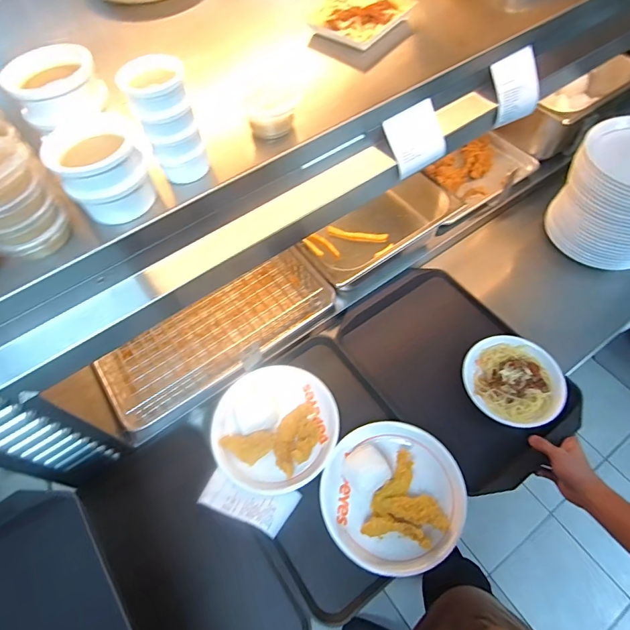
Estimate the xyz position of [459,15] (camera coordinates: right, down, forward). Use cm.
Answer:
(24.4, -50.5, 69.4)

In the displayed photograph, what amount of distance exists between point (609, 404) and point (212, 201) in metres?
1.636

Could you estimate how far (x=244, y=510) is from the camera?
638mm

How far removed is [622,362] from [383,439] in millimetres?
1364

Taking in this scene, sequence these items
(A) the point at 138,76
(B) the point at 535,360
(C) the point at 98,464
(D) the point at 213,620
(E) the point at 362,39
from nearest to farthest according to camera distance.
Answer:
(A) the point at 138,76
(E) the point at 362,39
(D) the point at 213,620
(C) the point at 98,464
(B) the point at 535,360

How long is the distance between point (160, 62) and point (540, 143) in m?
0.907

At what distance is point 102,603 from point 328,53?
74.9 centimetres

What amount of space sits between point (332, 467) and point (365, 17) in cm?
66.5

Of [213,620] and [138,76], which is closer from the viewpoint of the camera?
[138,76]

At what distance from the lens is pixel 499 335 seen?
0.784 metres

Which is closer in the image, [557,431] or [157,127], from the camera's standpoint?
[157,127]

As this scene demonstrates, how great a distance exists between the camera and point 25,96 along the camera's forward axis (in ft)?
1.276

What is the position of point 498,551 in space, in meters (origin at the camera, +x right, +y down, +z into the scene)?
(0.580, 0.747, 1.300)

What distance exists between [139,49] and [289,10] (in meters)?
0.235

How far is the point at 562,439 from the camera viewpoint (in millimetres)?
679

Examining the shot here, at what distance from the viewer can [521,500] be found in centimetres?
137.8

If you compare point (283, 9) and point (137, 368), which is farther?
point (137, 368)

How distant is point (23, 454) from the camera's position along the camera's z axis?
1.788 ft

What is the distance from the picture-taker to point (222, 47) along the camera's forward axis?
2.007 feet

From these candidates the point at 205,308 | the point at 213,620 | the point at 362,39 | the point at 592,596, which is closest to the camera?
the point at 362,39

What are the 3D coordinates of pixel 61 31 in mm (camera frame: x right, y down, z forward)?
(-374, -420, 608)

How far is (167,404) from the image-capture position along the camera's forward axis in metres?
0.730

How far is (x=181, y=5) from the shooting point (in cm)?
70.0
